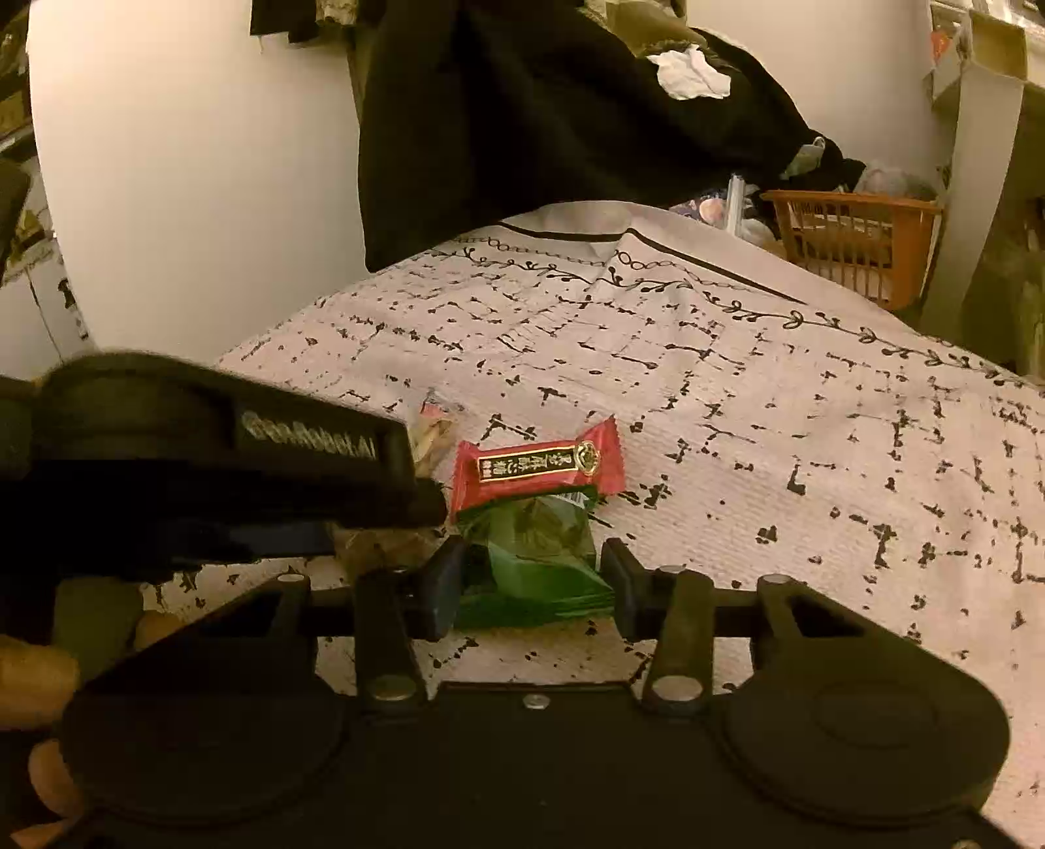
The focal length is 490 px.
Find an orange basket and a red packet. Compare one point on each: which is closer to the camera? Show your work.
Orange basket: pixel (868, 243), depth ~ 27.2 cm
Red packet: pixel (589, 461), depth ~ 18.7 cm
Compare the depths: 18.7 < 27.2
Closer to the camera: red packet
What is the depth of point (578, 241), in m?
0.388
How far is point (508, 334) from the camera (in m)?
0.288
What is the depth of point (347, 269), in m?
1.360
